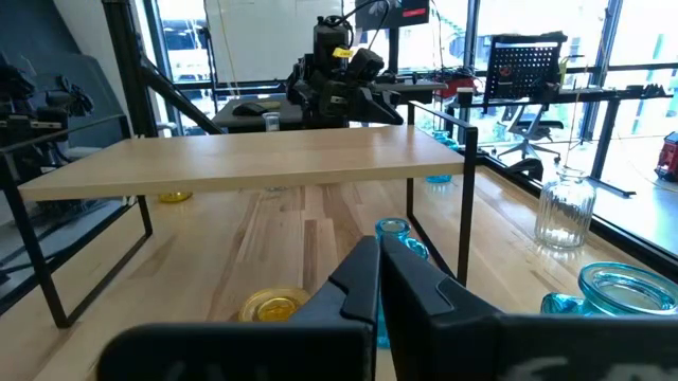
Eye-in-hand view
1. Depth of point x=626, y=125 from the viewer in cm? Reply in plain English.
It's 331.3 cm away.
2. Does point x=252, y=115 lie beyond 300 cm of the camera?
No
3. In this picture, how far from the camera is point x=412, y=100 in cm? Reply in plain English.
Close to 116.7 cm.
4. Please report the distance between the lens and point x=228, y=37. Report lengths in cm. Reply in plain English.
It's roughly 287.9 cm from the lens.
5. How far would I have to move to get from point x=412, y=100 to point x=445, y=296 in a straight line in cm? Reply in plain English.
The distance is about 116.7 cm.
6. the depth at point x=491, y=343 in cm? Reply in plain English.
Roughly 3.9 cm.
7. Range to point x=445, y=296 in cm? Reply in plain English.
I'd estimate 6.6 cm.
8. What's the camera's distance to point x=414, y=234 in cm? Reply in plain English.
I'd say 49.2 cm.
